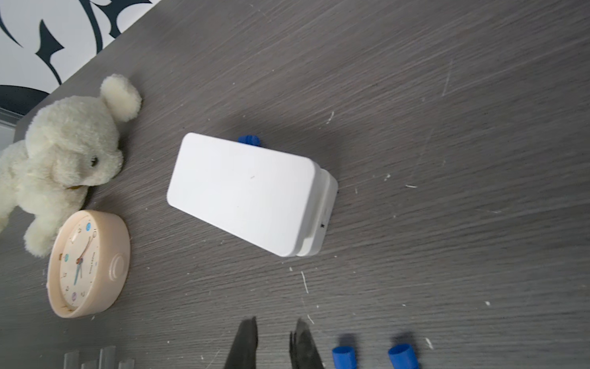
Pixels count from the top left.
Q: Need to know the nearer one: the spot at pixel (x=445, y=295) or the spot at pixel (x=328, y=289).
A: The spot at pixel (x=445, y=295) is the nearer one.
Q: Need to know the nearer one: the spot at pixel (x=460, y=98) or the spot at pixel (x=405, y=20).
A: The spot at pixel (x=460, y=98) is the nearer one.
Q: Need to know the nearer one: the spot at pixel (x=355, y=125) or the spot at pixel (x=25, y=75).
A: The spot at pixel (x=355, y=125) is the nearer one.
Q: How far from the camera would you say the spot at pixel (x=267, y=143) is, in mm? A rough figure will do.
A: 276 mm, roughly.
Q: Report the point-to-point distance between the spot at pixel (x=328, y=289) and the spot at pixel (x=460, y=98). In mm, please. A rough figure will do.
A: It comes to 169 mm.
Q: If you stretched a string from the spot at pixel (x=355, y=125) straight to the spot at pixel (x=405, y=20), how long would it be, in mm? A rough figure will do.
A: Estimated: 94 mm.
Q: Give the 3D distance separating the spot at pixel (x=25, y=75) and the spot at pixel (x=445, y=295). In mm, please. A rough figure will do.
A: Straight line: 864 mm.
